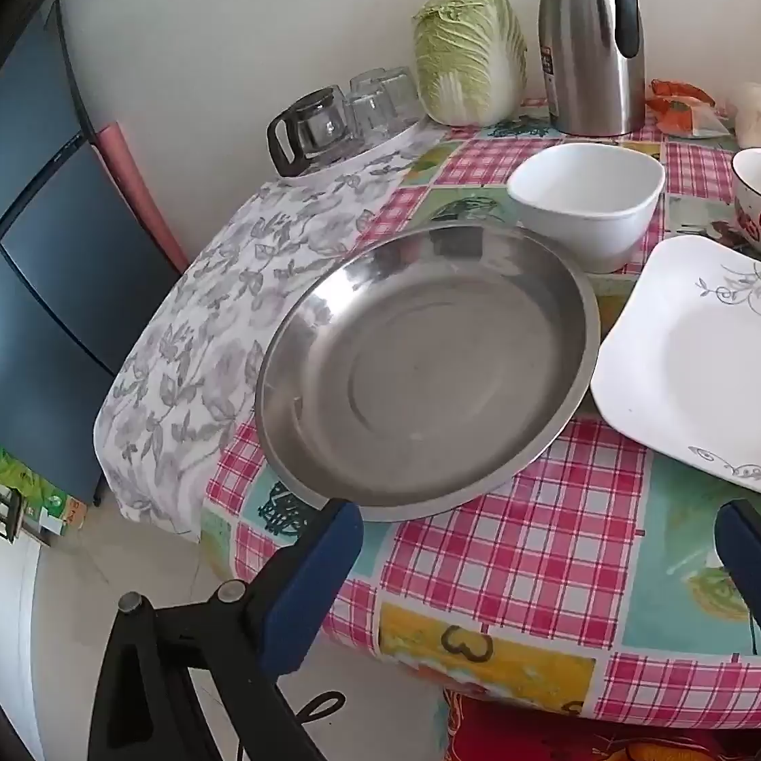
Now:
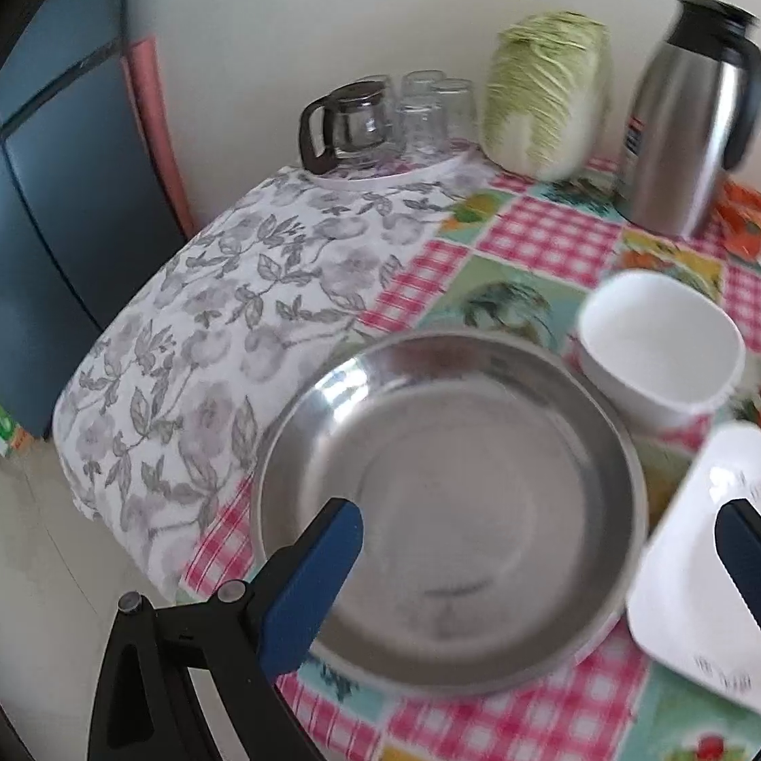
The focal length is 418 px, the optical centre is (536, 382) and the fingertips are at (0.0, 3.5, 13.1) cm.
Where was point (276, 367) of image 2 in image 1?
[278, 312]
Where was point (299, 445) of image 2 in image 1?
[297, 355]
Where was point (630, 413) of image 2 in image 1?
[573, 246]
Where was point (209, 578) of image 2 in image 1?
[227, 486]
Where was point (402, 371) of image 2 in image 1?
[374, 275]
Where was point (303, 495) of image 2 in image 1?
[304, 396]
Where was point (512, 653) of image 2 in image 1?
[492, 465]
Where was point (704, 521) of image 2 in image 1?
[667, 319]
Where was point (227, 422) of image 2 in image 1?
[240, 365]
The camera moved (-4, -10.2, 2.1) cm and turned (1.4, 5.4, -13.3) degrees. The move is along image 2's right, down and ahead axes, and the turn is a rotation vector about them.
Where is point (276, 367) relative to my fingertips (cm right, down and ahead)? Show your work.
In image 1: (278, 312)
Lens distortion: too large to triangulate
Depth ≈ 29.0 cm
Right of the camera ≈ -20.9 cm
Down from the camera ≈ -1.2 cm
From the fingertips = (right, down, depth) − fingertips = (-20.9, -1.2, 29.0) − (0.0, 3.5, 13.1) = (-20.9, -4.7, 15.9) cm
Would closing now pinch that exact spot? no
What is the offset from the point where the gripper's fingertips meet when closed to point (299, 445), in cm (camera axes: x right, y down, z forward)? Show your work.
In image 1: (297, 355)
Lens distortion: too large to triangulate
Depth ≈ 23.7 cm
Right of the camera ≈ -15.3 cm
Down from the camera ≈ 4.0 cm
From the fingertips = (right, down, depth) − fingertips = (-15.3, 4.0, 23.7) − (0.0, 3.5, 13.1) = (-15.3, 0.5, 10.6) cm
Would closing now pinch that exact spot? no
